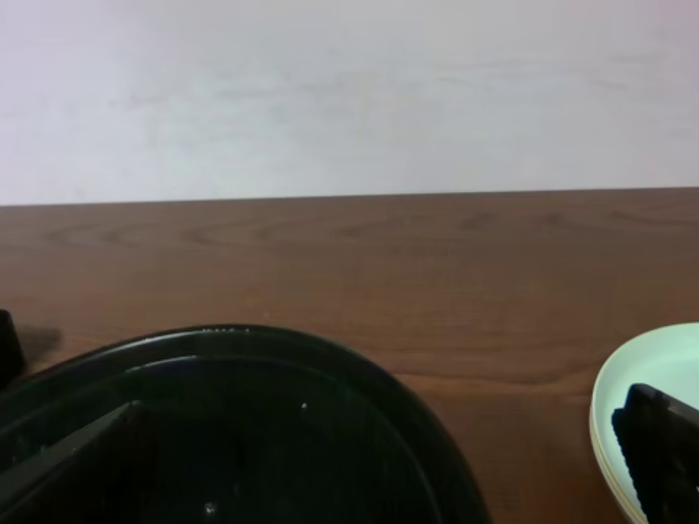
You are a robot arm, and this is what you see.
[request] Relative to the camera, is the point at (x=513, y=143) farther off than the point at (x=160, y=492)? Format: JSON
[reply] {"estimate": true}
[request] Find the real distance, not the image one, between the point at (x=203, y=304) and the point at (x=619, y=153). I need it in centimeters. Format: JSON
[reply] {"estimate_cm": 48.6}
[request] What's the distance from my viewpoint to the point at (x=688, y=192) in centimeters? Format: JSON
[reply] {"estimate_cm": 52.9}
